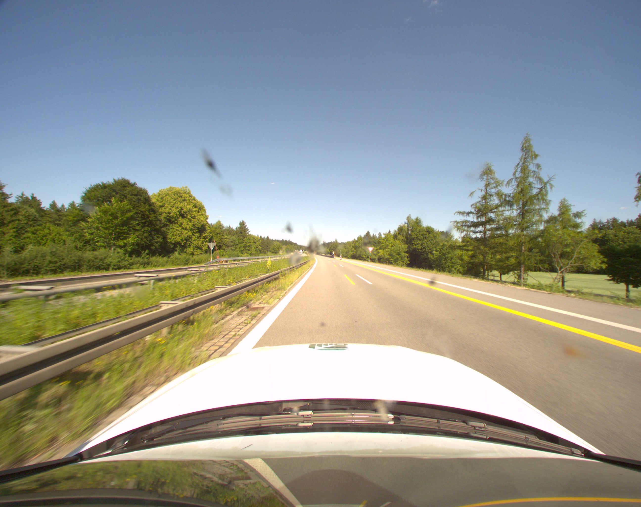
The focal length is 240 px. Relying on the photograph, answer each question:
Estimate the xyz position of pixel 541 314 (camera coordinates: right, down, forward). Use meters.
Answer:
(5.15, 1.46, 5.70)

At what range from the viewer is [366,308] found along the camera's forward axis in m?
6.62

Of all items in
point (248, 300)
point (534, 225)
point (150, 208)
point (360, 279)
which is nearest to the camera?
point (248, 300)

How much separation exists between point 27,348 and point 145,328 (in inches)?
43.4

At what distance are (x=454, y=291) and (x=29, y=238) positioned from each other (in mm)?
66239

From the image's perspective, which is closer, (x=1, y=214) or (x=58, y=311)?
(x=58, y=311)

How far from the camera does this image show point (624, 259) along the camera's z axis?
2394cm

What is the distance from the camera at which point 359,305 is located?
695 cm

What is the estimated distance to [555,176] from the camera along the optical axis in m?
13.9

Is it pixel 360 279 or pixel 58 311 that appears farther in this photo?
pixel 360 279

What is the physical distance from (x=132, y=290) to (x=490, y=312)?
7.87 metres

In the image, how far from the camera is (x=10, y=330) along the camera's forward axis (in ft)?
7.50

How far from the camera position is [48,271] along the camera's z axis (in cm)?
1510

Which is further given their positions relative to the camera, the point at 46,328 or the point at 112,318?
the point at 112,318

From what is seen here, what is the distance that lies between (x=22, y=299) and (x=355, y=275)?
15.4m

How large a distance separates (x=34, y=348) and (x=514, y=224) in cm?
2026

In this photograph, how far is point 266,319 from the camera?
18.6 feet

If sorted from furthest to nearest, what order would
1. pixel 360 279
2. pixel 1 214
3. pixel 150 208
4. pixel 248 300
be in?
pixel 150 208
pixel 1 214
pixel 360 279
pixel 248 300

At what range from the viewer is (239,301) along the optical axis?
6.80 m

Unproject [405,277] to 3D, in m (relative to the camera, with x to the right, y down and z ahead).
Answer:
(4.97, 1.55, 14.84)

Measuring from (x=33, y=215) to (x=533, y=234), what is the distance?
7253 cm

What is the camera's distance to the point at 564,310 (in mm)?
6070

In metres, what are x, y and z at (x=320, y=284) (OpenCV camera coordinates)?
(-0.22, 1.61, 12.12)
